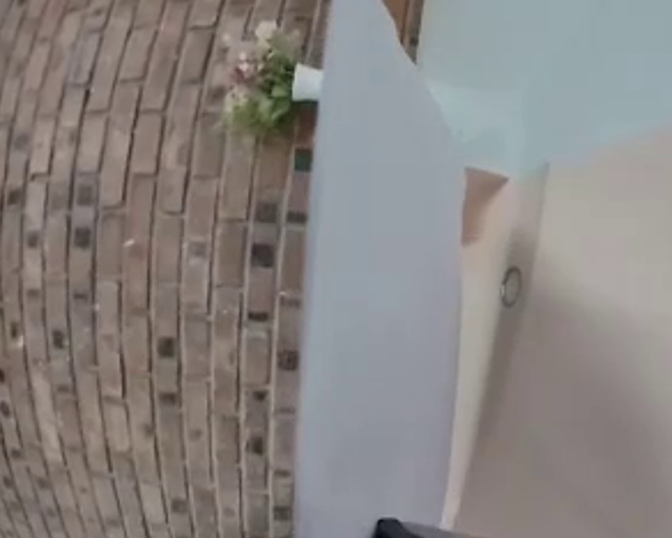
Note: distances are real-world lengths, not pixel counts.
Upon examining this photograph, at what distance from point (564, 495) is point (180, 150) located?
78.7 centimetres

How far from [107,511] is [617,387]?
1047mm

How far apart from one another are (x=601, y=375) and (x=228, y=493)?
0.817 metres

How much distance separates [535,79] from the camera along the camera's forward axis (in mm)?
266

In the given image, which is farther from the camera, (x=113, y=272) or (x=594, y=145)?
(x=113, y=272)

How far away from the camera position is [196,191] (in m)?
0.688

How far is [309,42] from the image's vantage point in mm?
701

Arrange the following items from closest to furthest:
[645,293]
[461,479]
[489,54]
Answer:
[645,293] < [461,479] < [489,54]

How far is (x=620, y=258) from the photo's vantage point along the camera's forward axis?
15.7cm

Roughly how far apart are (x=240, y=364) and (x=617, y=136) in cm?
69.6

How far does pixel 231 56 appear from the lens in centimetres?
57.7

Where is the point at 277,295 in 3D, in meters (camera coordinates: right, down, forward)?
(-0.118, 0.051, 0.701)

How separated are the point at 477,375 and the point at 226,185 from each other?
1.941 feet

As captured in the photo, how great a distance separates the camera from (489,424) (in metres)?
0.250

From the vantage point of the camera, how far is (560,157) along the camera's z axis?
0.731 feet

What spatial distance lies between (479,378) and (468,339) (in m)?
0.046

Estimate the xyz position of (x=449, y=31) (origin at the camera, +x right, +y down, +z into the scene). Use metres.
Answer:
(0.165, -0.381, 0.502)

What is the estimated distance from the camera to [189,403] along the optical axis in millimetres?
686

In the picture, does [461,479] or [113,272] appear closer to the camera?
[461,479]

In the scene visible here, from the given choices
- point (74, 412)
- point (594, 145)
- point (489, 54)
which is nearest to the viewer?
point (594, 145)

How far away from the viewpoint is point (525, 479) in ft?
0.617

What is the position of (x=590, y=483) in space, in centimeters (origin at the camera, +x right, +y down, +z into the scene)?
(13.8, 11.1, 13.5)

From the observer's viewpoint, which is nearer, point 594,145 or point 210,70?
point 594,145
